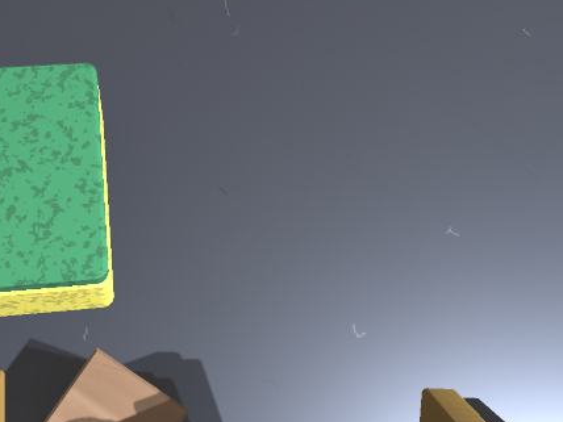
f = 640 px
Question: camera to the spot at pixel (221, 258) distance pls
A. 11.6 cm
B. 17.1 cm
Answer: B

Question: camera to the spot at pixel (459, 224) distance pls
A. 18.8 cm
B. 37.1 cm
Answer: A

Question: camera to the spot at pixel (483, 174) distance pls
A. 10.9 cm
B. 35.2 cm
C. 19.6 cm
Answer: C

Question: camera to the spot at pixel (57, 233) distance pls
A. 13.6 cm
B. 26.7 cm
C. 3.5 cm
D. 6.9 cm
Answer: A

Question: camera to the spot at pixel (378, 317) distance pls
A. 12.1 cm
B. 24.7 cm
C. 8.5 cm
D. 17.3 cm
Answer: D

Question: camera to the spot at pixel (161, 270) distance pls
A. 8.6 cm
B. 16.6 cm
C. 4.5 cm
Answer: B

